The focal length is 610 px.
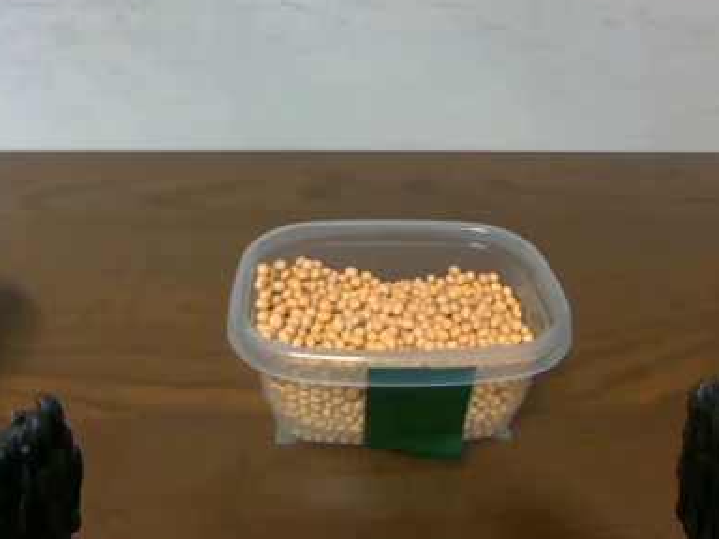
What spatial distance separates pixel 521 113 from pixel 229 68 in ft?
0.963

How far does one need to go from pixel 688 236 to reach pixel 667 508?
28.6 centimetres

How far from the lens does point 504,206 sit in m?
0.529

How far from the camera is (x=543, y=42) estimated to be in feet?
1.886

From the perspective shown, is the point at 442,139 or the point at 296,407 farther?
the point at 442,139

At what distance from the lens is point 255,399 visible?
1.081 feet

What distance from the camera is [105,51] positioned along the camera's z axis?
1.802 ft

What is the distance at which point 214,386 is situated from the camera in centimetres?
33.7

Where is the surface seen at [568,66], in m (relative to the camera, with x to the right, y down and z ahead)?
(0.207, -0.201, 0.591)

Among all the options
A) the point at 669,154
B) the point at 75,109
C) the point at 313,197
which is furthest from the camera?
the point at 669,154

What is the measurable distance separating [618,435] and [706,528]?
0.251 m

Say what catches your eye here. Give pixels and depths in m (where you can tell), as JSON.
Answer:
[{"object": "clear tub", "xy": [399, 332]}, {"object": "pale wall", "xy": [336, 23], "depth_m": 0.551}, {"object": "green label", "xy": [422, 416], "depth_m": 0.276}]

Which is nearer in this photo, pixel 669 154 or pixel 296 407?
pixel 296 407

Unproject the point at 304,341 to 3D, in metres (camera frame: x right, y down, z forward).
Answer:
(-0.025, 0.033, 0.283)

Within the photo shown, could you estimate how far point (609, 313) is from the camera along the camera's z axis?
15.80 inches

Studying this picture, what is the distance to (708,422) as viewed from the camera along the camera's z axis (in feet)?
0.273

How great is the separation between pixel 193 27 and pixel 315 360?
0.412m

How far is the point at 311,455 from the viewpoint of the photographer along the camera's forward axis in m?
0.300
